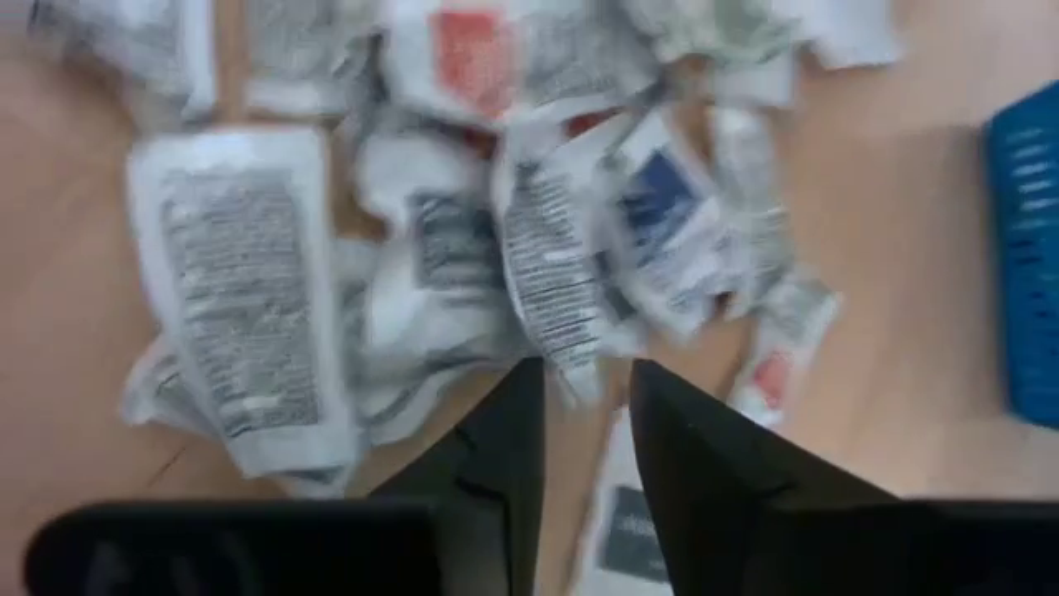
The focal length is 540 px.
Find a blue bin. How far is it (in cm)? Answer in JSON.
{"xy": [1023, 126], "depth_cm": 21.0}
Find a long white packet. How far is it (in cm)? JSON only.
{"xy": [310, 33], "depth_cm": 10.5}
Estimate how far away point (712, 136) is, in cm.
15.8
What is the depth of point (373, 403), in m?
0.100
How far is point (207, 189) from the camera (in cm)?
9.5
